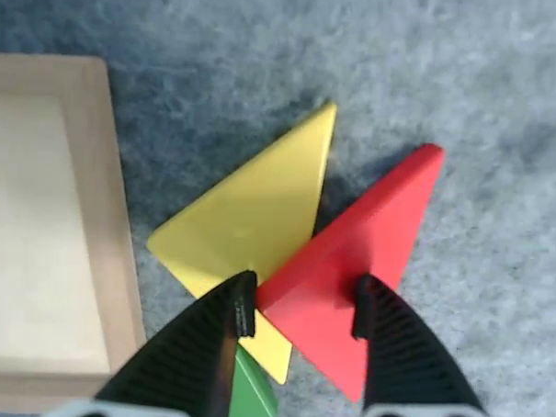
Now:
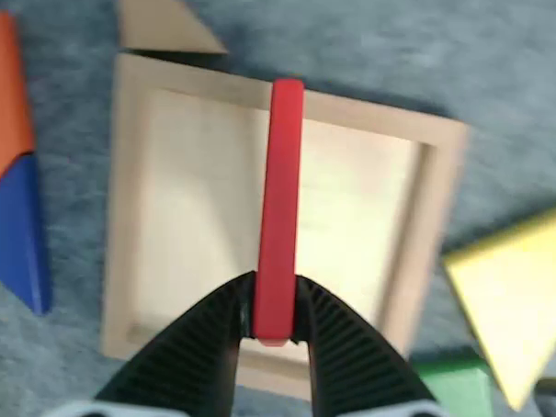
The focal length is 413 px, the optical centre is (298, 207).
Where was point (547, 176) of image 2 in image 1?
[239, 110]
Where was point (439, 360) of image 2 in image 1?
hidden
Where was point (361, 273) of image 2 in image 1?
[64, 265]
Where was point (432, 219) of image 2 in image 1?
[106, 189]
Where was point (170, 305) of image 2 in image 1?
out of view
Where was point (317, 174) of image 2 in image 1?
out of view
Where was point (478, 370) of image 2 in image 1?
hidden
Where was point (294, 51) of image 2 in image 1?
out of view
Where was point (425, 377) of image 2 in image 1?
hidden
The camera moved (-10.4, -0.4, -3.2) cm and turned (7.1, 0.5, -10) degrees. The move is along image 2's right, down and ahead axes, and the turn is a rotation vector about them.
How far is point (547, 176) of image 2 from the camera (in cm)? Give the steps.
Match in image 1: (239, 110)
Lens distortion: small
Corrected for the turn = (239, 110) rotated by (-7.1, -0.5, 10) degrees = (250, 154)
Shift in x = 250 - 547 = -297 px
Pixels from centre = 250 - 298 = -48 px
Depth = (focal length * move right - pixels from centre * move ahead) / shift = (413 * (-10.4) - (-48) * (-3.2)) / (-297) = (-4295.2 - 153.6) / (-297) = -4448.8 / (-297) = 15.0 cm
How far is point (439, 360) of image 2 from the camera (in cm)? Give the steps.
Match in image 1: hidden, so can't triangulate
Estimated depth ≈ 17.2 cm
